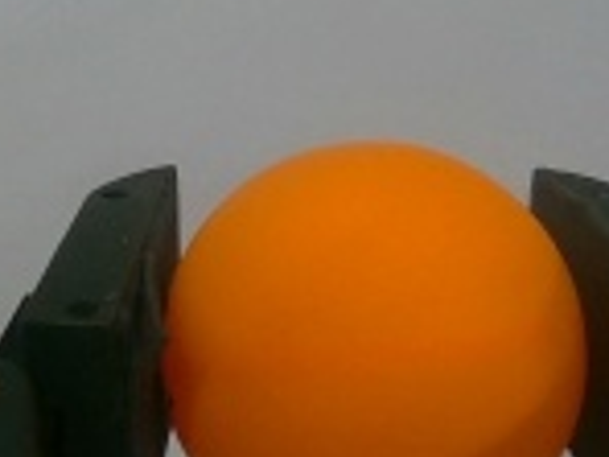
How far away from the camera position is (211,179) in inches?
7.72

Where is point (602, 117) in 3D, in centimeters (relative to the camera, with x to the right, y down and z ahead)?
(7.4, -2.8, 22.6)

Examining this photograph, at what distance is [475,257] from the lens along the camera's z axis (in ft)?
0.274

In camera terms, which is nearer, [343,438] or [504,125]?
[343,438]

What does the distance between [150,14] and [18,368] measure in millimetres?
158

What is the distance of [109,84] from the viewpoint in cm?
20.4

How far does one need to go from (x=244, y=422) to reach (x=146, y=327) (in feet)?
0.043

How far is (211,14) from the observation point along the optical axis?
22.1cm

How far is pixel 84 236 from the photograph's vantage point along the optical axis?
9.1 centimetres

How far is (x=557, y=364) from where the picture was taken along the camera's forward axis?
0.085 metres

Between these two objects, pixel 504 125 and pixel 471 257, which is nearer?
pixel 471 257

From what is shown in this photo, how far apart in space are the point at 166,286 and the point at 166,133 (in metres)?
0.110

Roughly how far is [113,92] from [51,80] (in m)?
0.014

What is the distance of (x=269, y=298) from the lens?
0.082 m

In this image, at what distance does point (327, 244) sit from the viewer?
8.3 centimetres

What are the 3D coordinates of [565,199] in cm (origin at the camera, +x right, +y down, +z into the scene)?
(2.8, -0.3, 9.9)

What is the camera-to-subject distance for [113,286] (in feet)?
0.262

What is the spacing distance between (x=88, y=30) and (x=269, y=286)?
147mm

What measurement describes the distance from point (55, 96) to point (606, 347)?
147 mm

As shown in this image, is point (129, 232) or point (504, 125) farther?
point (504, 125)

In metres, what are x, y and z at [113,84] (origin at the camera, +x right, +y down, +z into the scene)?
(-0.044, -0.033, 0.204)
